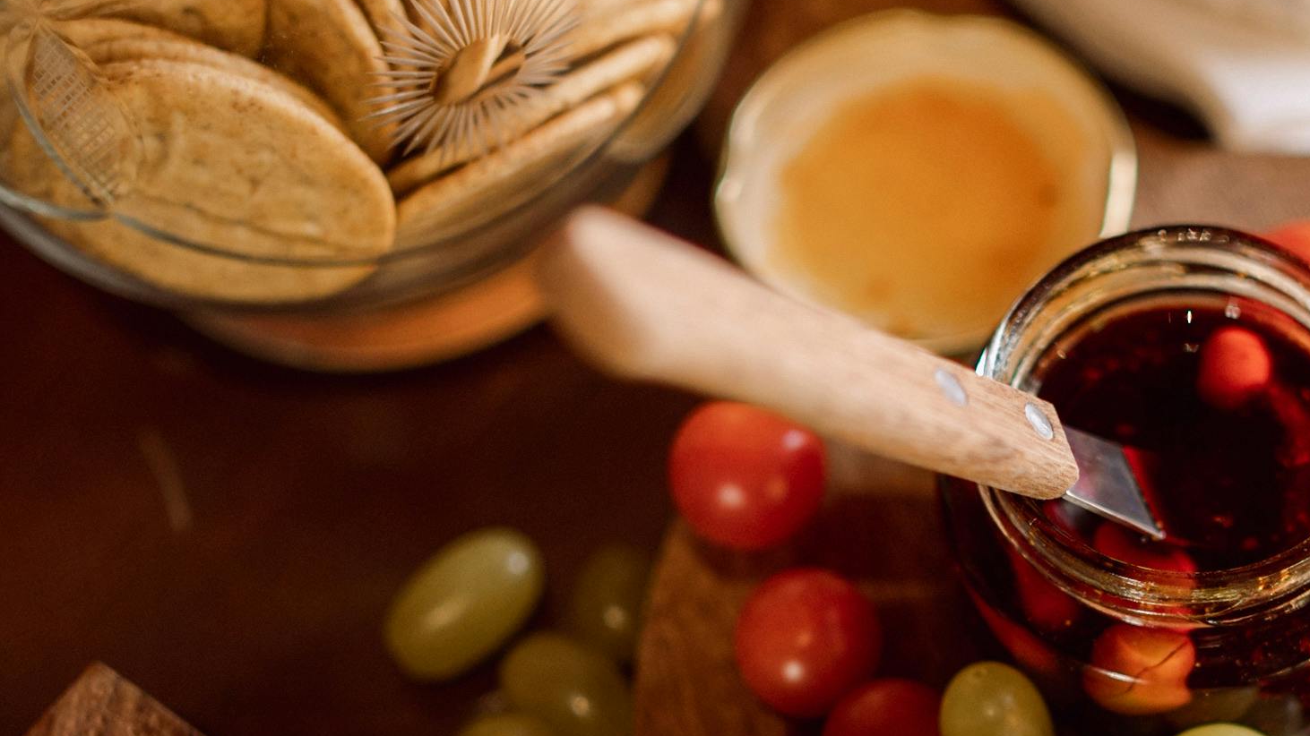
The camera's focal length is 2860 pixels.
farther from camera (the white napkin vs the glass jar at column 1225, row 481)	white napkin
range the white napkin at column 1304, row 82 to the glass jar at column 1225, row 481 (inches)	4.0
